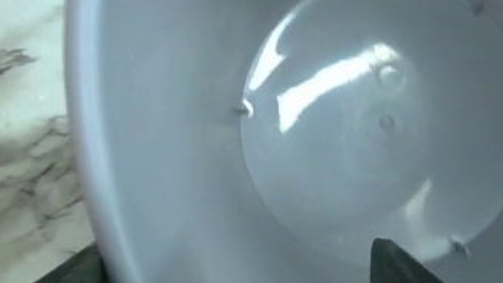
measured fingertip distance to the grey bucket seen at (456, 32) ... 10.8 centimetres
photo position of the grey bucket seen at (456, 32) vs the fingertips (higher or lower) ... higher
